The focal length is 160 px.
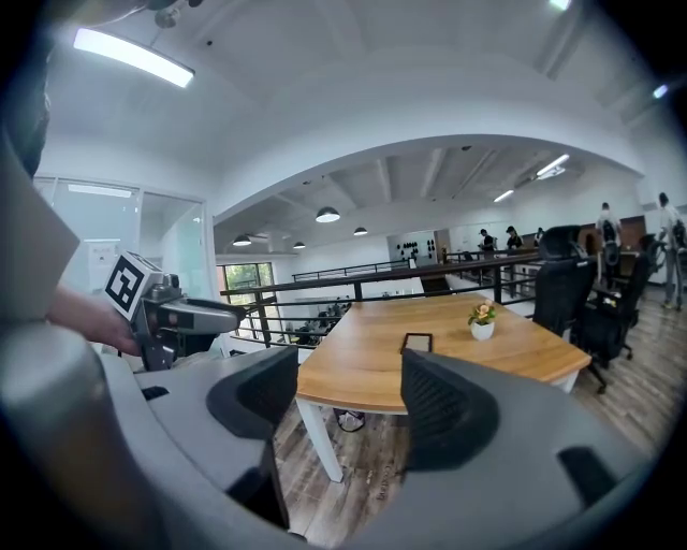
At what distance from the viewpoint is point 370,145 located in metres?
1.276

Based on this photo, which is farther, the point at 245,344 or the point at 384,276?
the point at 245,344

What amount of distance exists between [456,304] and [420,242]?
6.053m

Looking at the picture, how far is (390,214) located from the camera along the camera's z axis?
5923 millimetres

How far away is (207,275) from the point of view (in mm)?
1859

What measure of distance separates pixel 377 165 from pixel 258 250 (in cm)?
459.9

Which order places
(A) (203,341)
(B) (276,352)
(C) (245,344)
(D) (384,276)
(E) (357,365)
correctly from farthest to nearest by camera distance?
(C) (245,344), (D) (384,276), (E) (357,365), (A) (203,341), (B) (276,352)

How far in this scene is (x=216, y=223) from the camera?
2235 mm

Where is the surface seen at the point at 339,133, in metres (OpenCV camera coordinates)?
(-0.060, -1.395, 1.365)

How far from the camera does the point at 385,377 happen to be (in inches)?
16.79

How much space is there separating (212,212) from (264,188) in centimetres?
108.0

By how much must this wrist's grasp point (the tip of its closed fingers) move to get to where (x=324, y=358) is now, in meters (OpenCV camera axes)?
(-0.074, 0.286, 0.472)

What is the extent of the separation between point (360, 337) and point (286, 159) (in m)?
1.942

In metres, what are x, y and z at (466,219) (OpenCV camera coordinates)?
(4.539, -1.909, 5.123)

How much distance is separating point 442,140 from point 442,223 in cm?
512.9

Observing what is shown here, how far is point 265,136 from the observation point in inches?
65.54

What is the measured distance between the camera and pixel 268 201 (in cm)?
399.1

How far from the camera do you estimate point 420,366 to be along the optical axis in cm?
6.9

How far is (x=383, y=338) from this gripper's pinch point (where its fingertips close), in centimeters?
64.2

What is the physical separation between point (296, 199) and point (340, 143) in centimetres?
344.1

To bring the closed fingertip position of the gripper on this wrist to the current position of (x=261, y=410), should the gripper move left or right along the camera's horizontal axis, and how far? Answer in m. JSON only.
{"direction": "left", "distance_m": 0.031}

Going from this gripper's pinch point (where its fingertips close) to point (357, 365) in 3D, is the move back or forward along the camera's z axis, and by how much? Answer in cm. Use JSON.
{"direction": "forward", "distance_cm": 40.0}

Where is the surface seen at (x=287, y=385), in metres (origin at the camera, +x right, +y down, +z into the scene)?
(-0.032, 0.063, 0.075)

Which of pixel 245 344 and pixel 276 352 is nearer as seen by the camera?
pixel 276 352

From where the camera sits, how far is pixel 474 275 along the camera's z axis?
3.895 metres

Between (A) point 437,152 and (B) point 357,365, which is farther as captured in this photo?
(A) point 437,152

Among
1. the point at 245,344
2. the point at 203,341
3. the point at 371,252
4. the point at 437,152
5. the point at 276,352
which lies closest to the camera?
the point at 276,352
